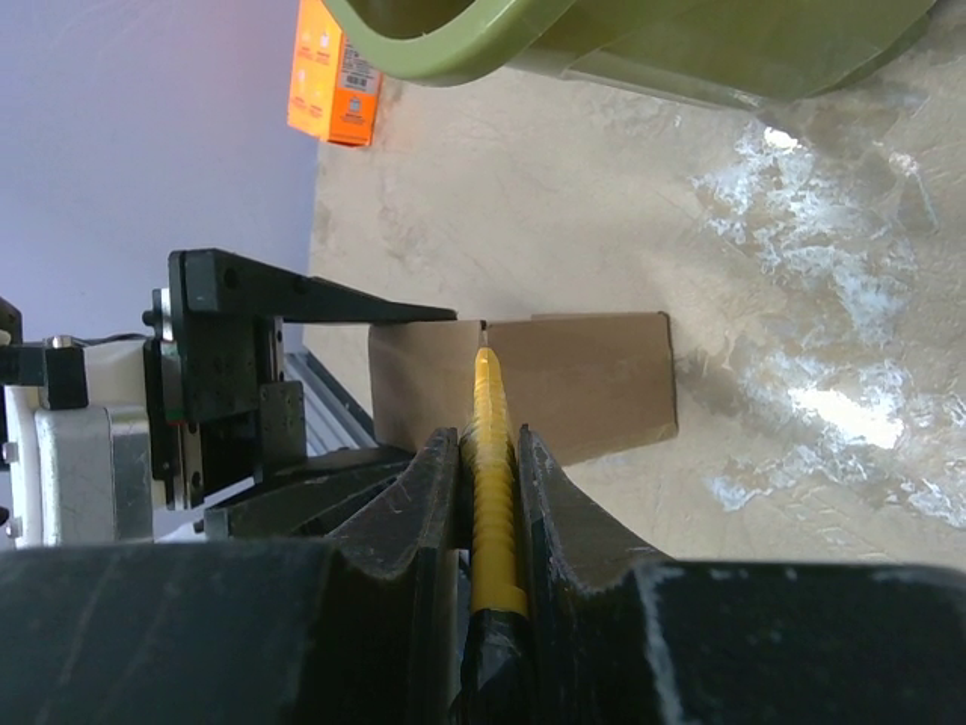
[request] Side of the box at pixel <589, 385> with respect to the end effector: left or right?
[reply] right
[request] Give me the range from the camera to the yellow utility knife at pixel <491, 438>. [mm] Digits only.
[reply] 134
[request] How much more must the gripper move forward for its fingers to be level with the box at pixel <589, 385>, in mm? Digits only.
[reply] 78
